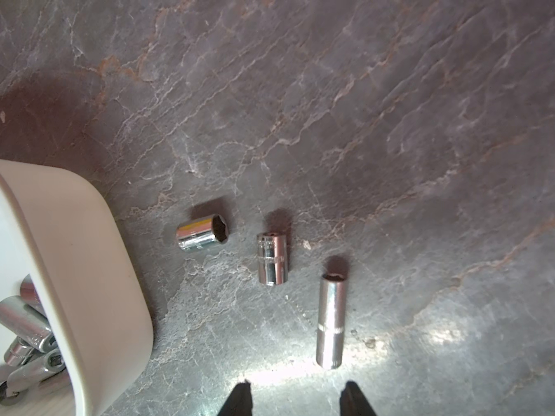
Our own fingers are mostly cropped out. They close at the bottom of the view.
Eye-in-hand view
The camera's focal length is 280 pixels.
The gripper, to aim squarely at the white plastic storage box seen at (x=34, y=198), must move in the image up.
In the photo, the long slim socket seen at (x=334, y=282) is found to the right of the gripper.
I need to move sideways to line up with the white plastic storage box, and the move is 127 mm to the left.
In gripper coordinates, the vertical delta from the gripper's pointing axis to the long slim socket seen at (x=334, y=282) is 5 mm up.
